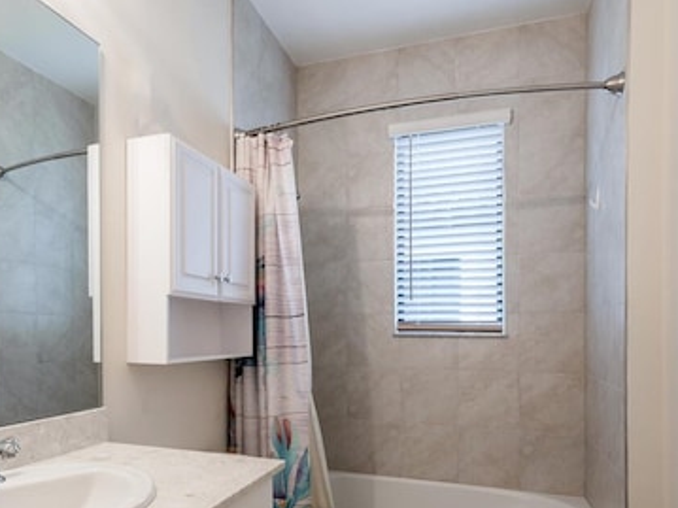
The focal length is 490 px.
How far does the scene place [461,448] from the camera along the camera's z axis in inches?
97.1

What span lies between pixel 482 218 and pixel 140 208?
175 cm

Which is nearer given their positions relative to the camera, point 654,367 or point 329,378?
point 654,367

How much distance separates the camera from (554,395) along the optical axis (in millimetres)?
2383

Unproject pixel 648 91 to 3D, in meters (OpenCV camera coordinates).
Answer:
(1.01, -0.52, 1.76)

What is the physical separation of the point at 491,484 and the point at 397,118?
6.45ft

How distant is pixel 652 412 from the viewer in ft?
5.28

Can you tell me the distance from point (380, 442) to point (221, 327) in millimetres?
1230

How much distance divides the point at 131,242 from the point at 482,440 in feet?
6.35

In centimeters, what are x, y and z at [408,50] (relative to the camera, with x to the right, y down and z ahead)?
(36, -107, 281)

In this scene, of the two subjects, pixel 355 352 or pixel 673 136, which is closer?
pixel 673 136

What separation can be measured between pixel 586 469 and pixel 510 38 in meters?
2.12

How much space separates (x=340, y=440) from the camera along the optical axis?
2.65 m

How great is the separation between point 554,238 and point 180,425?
6.30 ft

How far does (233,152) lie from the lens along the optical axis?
7.02 ft

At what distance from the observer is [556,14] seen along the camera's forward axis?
2.57m

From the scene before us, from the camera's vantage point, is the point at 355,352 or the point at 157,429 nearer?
the point at 157,429

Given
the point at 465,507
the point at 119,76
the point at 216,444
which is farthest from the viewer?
the point at 465,507

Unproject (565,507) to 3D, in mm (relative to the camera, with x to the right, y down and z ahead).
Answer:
(1026, 1163, 2189)

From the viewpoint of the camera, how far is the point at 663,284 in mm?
1666

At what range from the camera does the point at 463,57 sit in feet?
8.91

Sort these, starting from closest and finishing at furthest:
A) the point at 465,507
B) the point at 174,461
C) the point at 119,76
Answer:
the point at 174,461 → the point at 119,76 → the point at 465,507

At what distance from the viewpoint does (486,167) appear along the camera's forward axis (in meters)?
2.63
